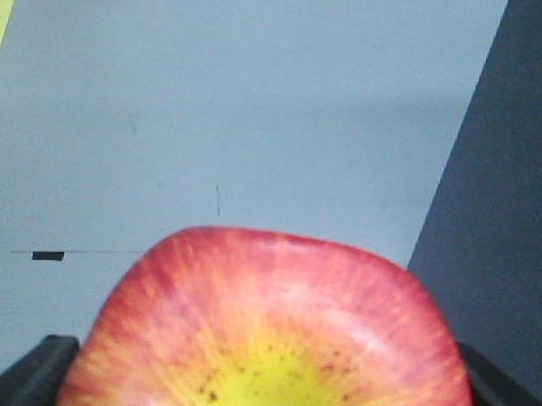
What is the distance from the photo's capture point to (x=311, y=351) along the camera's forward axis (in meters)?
0.104

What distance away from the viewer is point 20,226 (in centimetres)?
137.0

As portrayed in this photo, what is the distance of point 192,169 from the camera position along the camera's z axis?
4.853 feet

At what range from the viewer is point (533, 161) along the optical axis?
722mm

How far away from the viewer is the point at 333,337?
10.5 cm

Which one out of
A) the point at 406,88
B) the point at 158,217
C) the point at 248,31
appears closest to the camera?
the point at 158,217

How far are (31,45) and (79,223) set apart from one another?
63.2 cm

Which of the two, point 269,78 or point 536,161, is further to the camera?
point 269,78

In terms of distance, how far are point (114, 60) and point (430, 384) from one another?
1705mm

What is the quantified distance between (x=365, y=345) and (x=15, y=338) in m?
1.236

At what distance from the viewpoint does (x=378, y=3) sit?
1877 millimetres

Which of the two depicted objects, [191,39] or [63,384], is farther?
[191,39]

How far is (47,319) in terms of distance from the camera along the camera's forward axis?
48.67 inches

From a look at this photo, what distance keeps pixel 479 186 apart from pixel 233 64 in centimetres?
96.5

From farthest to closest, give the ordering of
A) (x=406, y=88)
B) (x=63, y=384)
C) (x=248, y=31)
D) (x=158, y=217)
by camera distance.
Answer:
1. (x=248, y=31)
2. (x=406, y=88)
3. (x=158, y=217)
4. (x=63, y=384)

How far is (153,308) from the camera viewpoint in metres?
0.105

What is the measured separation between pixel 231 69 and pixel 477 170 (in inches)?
36.83

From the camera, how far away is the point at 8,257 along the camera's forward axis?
4.336ft

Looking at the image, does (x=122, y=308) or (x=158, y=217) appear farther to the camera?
(x=158, y=217)

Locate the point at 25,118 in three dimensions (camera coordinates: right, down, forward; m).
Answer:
(-0.599, -0.207, 1.570)

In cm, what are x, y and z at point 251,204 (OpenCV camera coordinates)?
(-4.4, 0.3, 142.0)

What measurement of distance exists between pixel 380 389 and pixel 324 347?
0.036 ft

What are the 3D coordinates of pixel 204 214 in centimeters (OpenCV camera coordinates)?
(-14.6, 2.6, 140.1)
